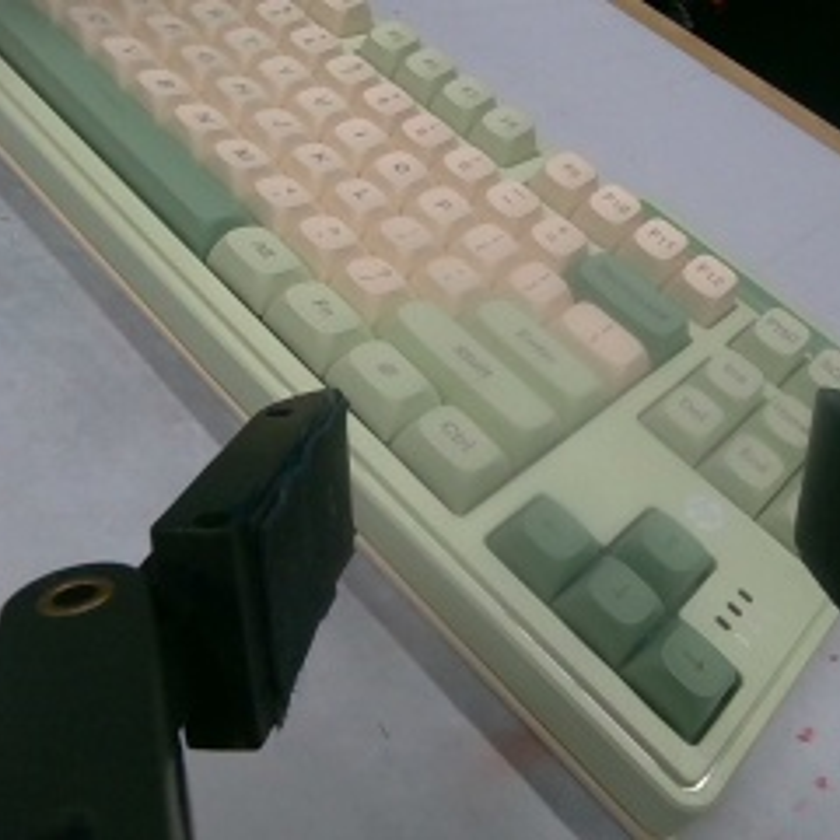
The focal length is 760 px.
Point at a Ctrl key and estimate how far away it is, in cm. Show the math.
Pixel: (449, 449)
Opposite edges: (416, 420), (488, 491)
Size in the image = sqrt((488 - 416)**2 + (491 - 420)**2) = 101 px
Real size ~ 2.2 cm
Distance from the camera = focal length * real size / size in the image = 760 * 2.2 / 101 = 16.6 cm
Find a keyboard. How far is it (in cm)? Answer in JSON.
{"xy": [330, 204], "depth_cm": 21.2}
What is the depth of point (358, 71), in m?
0.249
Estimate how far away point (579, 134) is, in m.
0.348
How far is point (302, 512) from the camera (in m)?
0.084
